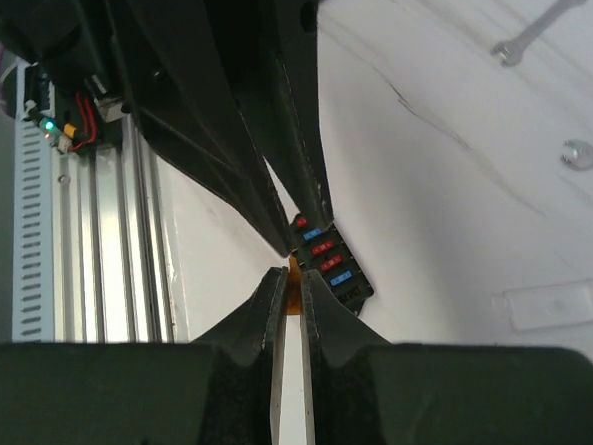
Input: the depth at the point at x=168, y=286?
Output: About 38.2 cm
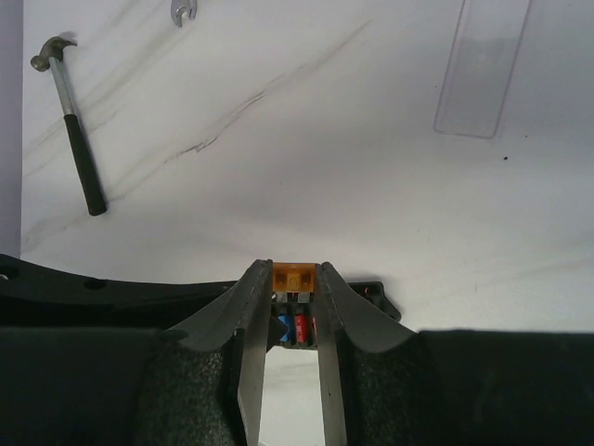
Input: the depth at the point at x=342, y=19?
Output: About 27.4 cm
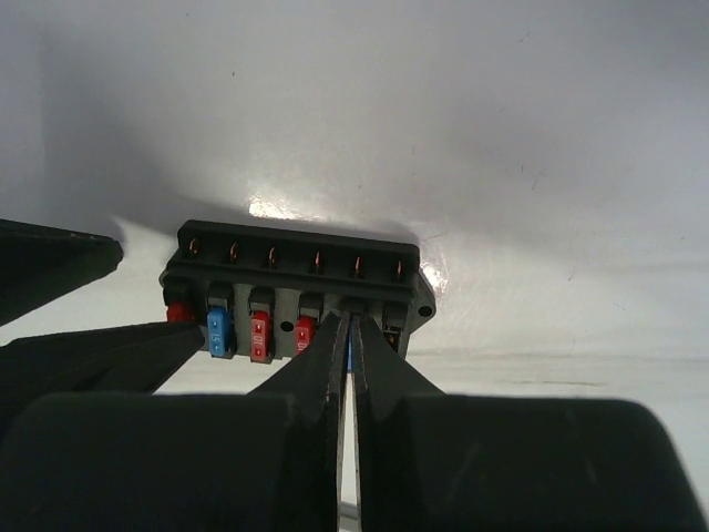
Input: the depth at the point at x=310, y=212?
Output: About 16.7 cm
